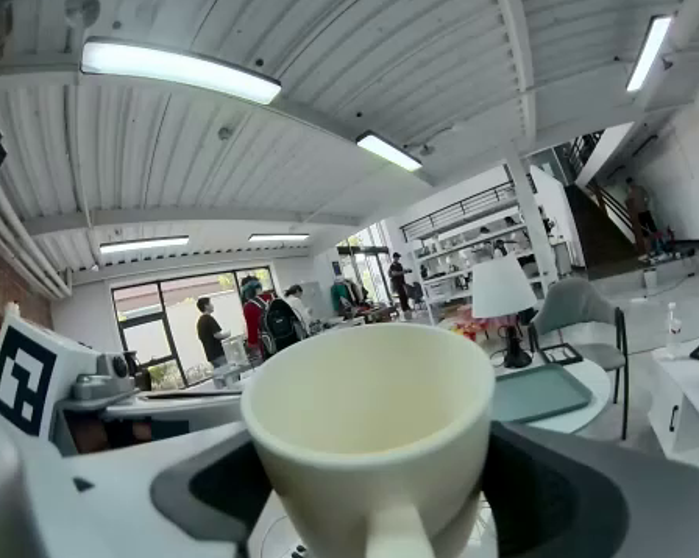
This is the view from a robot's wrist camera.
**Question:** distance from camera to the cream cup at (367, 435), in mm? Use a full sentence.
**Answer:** The depth of the cream cup at (367, 435) is 107mm.

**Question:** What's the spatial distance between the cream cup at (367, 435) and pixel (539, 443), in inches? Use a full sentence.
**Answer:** Between the cream cup at (367, 435) and pixel (539, 443), the distance is 3.2in.

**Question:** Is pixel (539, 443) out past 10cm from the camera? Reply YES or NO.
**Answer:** NO

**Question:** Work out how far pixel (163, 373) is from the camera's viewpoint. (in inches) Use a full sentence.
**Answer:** From the lens, pixel (163, 373) is about 144.0in away.

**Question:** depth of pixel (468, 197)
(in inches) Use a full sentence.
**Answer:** The depth of pixel (468, 197) is 169.0in.

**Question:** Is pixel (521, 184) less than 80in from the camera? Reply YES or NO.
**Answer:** NO

